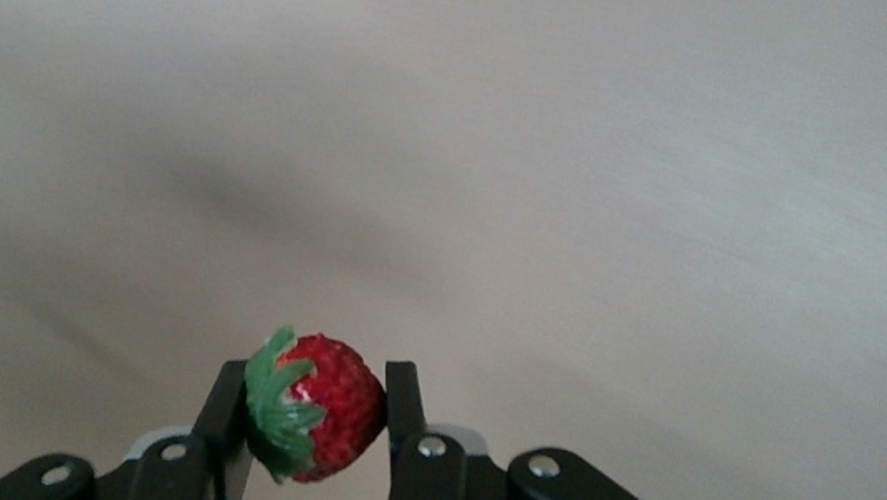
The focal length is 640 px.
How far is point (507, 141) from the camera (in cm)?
28.5
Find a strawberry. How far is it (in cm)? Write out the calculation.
Pixel: (315, 398)
Edges: (255, 355), (357, 457)
Size in pixels = sqrt((357 - 255)**2 + (457 - 355)**2) = 144 px
Real size ~ 3.1 cm
Distance from the camera = focal length * real size / size in pixels = 640 * 3.1 / 144 = 13.8 cm
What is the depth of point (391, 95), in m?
0.293
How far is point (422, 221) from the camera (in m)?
0.294
